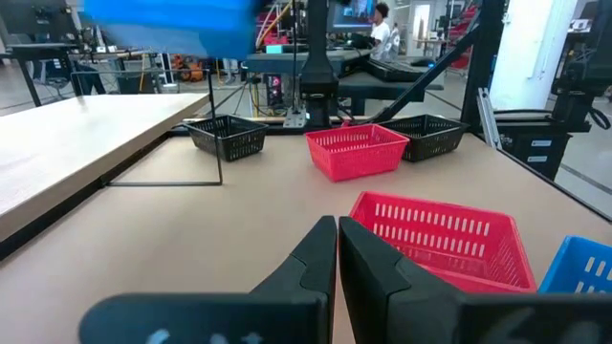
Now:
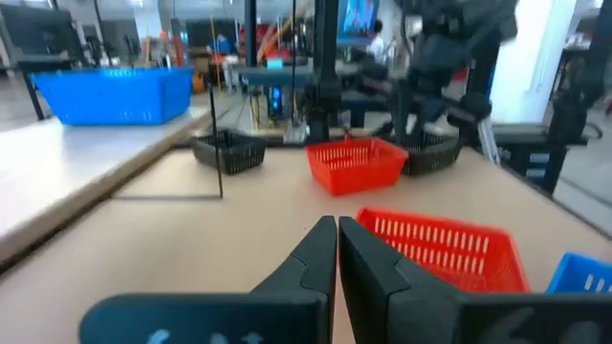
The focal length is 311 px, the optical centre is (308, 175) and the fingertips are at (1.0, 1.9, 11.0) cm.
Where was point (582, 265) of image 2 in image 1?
[583, 248]
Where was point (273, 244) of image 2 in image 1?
[273, 229]
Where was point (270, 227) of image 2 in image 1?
[270, 213]
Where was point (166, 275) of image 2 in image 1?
[166, 263]
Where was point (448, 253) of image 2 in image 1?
[448, 237]
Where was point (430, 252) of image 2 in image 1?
[431, 236]
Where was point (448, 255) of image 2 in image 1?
[449, 239]
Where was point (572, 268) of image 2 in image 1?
[573, 251]
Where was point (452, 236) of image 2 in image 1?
[453, 221]
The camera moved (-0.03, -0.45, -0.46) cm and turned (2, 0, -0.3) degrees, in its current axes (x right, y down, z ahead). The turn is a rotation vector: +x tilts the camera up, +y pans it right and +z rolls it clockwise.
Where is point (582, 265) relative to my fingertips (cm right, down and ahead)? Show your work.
Same point in image 1: (583, 248)
Lens distortion: small
With the camera's turn undone = (583, 248) rotated by (-2, 0, 0.3) degrees = (585, 261)
Parallax in y = 261 − 265 = -4 px, too small to triangulate
Depth ≈ 25.1 cm
Right of the camera ≈ 22.5 cm
Down from the camera ≈ 7.4 cm
From the fingertips = (right, down, depth) − fingertips = (22.5, 7.4, 25.1) − (1.0, 1.9, 11.0) = (21.5, 5.5, 14.1) cm
Between the fingers? no
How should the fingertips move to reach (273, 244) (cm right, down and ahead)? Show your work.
Same point in image 1: (273, 229)
Lens distortion: small
With the camera's turn undone = (273, 229) rotated by (-2, 0, 0.3) degrees = (272, 240)
Parallax in y = 240 − 244 = -4 px, too small to triangulate
Depth ≈ 33.7 cm
Right of the camera = (x − centre x) × depth / focal length = (273 − 308) × 33.7 / 311 = -3.8 cm
Down from the camera = (y − centre y) × depth / focal length = (244 − 175) × 33.7 / 311 = 7.5 cm
From the fingertips = (right, down, depth) − fingertips = (-3.8, 7.5, 33.7) − (1.0, 1.9, 11.0) = (-4.8, 5.6, 22.7) cm
Between the fingers? no
